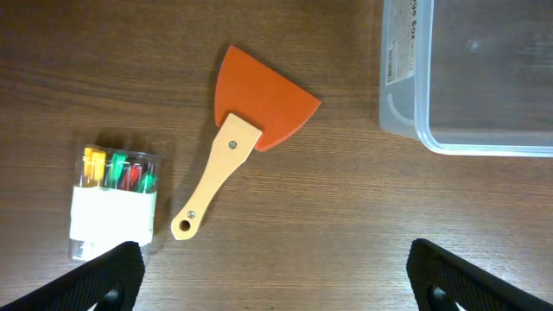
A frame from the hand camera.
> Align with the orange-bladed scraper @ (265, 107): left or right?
I'm going with left.
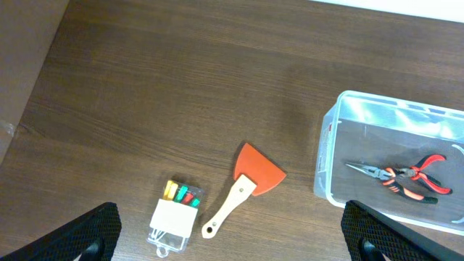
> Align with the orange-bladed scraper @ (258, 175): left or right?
I'm going with right.
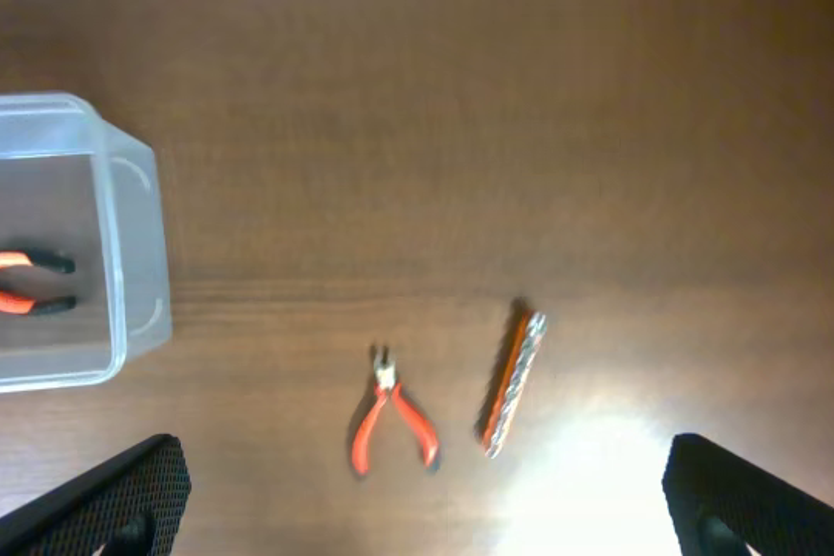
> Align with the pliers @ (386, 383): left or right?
I'm going with left.
